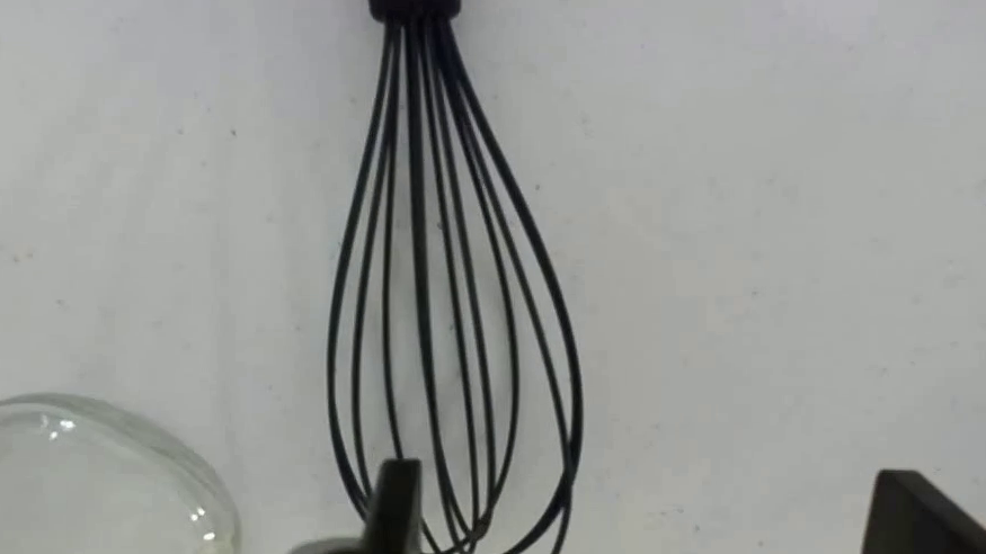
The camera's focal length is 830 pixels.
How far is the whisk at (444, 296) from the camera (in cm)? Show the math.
Real size ≈ 6.2 cm
Edges: (332, 296), (561, 296)
Apparent size = 561 − 332 = 229 px
Distance = focal length × real size ÷ apparent size = 830 × 6.2 ÷ 229 = 22.5 cm
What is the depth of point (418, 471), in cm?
14.7
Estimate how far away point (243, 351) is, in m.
0.227
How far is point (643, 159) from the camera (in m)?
0.221
